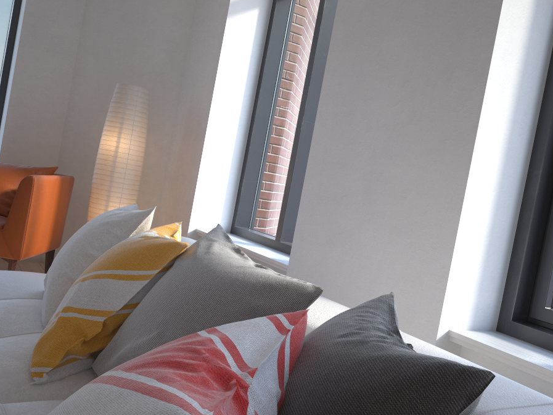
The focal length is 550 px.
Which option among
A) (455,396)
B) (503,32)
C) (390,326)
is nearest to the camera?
(455,396)

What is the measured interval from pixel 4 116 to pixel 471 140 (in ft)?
12.9

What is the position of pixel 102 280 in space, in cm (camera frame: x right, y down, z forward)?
(-46, 19, 145)

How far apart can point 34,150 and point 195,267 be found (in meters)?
3.80

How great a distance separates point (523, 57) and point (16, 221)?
293 cm

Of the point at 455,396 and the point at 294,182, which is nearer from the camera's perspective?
the point at 455,396

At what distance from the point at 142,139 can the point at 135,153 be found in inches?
4.9

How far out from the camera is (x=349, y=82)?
2617 mm

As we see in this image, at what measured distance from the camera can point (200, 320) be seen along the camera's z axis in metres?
1.15

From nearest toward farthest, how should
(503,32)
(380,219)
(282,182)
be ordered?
(503,32) → (380,219) → (282,182)

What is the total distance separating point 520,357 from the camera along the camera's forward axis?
179 centimetres

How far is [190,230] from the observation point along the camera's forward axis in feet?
12.9

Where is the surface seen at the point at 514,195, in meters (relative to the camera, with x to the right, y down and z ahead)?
(0.92, -0.05, 2.13)

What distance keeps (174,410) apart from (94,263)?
1.21m

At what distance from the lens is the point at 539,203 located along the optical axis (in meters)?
2.13

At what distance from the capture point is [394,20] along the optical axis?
2408 millimetres

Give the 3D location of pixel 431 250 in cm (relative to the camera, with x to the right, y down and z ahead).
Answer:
(58, 16, 207)

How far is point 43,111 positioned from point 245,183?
190 centimetres

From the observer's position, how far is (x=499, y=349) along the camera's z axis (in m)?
1.86

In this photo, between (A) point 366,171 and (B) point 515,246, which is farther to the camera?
(A) point 366,171

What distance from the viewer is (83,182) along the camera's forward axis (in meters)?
4.61

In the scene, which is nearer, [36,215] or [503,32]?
[503,32]

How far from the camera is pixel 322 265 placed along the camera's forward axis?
260 cm
